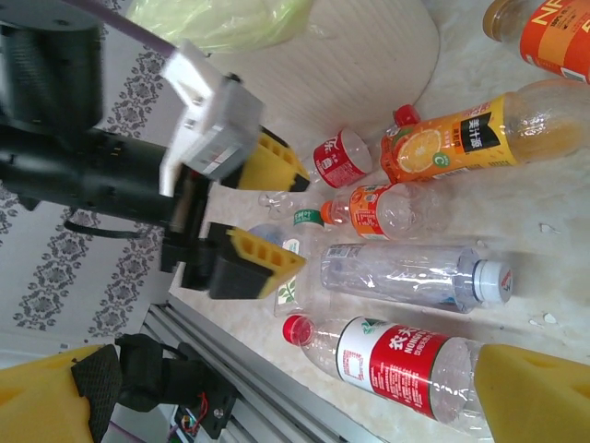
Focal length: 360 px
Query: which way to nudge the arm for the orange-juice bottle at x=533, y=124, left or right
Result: Easy: right.
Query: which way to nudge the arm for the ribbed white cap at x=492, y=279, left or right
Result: Easy: right.
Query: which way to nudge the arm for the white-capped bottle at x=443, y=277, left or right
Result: Easy: right.
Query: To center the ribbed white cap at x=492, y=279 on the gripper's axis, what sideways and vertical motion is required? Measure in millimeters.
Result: In the tool frame, pointing the fingers straight at the ribbed white cap at x=492, y=279 calls for a shift of 148 millimeters to the right and 81 millimeters down.
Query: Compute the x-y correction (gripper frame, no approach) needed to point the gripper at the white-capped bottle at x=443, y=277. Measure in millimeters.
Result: To line the gripper up with the white-capped bottle at x=443, y=277 in its own frame, it should move 122 millimeters to the right and 94 millimeters down.
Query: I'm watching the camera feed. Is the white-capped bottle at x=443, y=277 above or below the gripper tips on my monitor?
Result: In the picture, the white-capped bottle at x=443, y=277 is above the gripper tips.
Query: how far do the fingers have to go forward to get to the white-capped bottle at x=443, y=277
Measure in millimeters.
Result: 179 millimeters or so.
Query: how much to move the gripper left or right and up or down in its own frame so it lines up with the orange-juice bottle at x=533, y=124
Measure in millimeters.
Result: Move the gripper 185 millimeters to the right and 22 millimeters up.
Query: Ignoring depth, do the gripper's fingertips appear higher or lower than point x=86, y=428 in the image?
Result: In the image, the gripper's fingertips appear higher than point x=86, y=428.
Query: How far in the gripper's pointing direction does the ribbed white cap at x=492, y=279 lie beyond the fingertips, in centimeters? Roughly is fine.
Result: The ribbed white cap at x=492, y=279: 16 centimeters.
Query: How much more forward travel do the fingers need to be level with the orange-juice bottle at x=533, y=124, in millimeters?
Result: Something like 216 millimeters.
